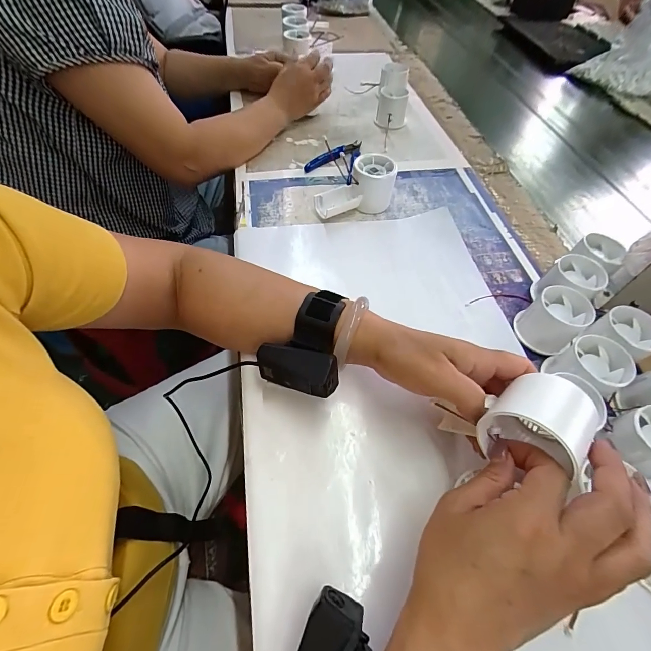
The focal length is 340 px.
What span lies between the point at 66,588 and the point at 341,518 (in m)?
0.172

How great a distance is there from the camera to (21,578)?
16.8cm

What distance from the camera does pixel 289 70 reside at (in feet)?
1.789

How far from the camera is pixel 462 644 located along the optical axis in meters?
0.168

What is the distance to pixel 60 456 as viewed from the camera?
0.204 metres

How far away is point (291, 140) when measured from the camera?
0.580m

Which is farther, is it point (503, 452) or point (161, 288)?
point (161, 288)

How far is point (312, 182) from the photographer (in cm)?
51.7

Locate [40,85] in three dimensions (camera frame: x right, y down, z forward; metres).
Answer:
(-0.328, -0.278, 0.394)

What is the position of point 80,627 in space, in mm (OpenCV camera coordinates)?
(-126, 155, 179)

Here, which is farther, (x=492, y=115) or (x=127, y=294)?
(x=492, y=115)

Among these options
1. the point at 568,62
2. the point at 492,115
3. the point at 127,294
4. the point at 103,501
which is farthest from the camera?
the point at 492,115

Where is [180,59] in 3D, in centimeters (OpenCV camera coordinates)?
(-28.0, -51.2, 65.6)

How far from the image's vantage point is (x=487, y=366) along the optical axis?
0.254m

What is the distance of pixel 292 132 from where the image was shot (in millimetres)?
585

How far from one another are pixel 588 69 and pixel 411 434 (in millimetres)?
1011

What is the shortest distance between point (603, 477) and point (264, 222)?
420 millimetres

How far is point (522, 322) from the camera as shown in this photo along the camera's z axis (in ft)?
1.207

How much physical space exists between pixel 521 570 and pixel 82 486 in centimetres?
24.8

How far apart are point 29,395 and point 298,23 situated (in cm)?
90.6

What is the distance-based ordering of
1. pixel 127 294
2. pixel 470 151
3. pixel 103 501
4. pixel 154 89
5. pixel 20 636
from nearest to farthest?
1. pixel 20 636
2. pixel 103 501
3. pixel 127 294
4. pixel 154 89
5. pixel 470 151

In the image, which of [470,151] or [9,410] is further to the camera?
[470,151]

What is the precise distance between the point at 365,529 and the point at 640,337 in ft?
1.056
